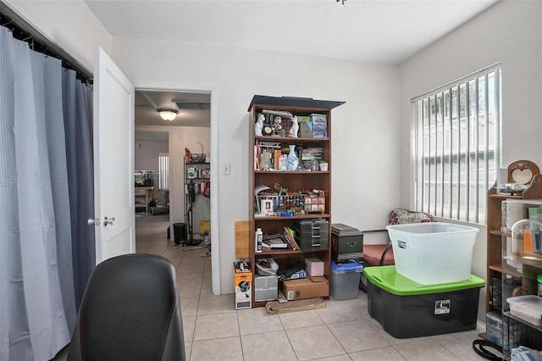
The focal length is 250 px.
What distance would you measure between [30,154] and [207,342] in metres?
1.72

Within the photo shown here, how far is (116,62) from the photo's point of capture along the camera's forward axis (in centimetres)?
255

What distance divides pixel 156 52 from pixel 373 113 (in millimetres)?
2538

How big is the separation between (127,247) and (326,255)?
1.94 meters

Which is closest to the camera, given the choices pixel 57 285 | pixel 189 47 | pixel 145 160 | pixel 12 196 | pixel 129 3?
pixel 12 196

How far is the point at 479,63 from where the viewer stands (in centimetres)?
221

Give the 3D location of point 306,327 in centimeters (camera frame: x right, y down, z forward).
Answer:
(30, 121, 208)

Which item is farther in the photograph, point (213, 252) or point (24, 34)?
point (213, 252)

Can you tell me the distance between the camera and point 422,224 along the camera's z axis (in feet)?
7.62

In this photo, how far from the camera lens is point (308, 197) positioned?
2613 mm

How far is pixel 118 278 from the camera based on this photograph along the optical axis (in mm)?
994

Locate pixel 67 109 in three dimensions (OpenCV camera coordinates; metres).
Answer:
(-1.55, -0.54, 1.92)

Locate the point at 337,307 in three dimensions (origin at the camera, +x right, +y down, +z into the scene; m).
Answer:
(0.64, 1.21, 2.42)

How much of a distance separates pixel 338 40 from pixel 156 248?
4.42m

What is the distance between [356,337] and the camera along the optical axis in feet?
6.38

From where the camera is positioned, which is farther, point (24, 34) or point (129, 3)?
point (129, 3)

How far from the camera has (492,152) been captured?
2.16 metres

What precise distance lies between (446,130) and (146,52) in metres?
3.18

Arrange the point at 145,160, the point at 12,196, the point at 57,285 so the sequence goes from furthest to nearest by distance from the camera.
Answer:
the point at 145,160 → the point at 57,285 → the point at 12,196

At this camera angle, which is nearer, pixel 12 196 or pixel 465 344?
pixel 12 196

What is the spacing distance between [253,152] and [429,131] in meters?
1.98

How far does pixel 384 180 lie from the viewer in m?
3.16

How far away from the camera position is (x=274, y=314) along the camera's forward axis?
2.29m
